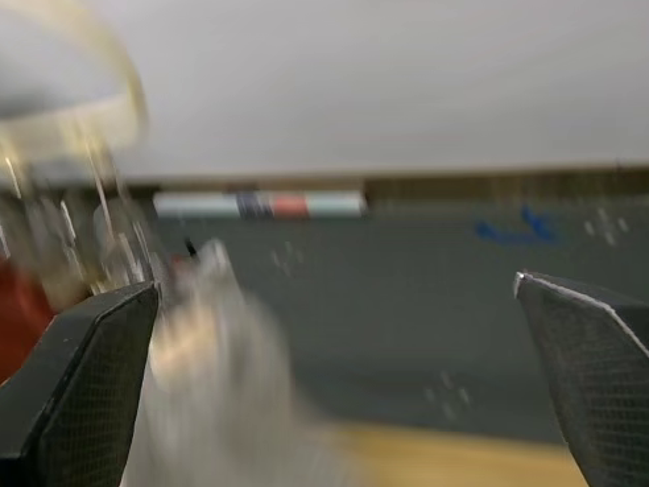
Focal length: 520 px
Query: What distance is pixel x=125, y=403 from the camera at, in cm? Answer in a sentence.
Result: In this image, the depth of pixel x=125, y=403 is roughly 8.3 cm.
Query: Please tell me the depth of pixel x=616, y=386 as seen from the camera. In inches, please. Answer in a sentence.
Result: Along the camera's viewing axis, pixel x=616, y=386 is 2.9 in out.
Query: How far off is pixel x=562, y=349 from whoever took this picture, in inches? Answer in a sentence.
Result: Pixel x=562, y=349 lies at roughly 3.5 in from the camera.
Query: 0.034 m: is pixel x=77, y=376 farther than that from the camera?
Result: yep
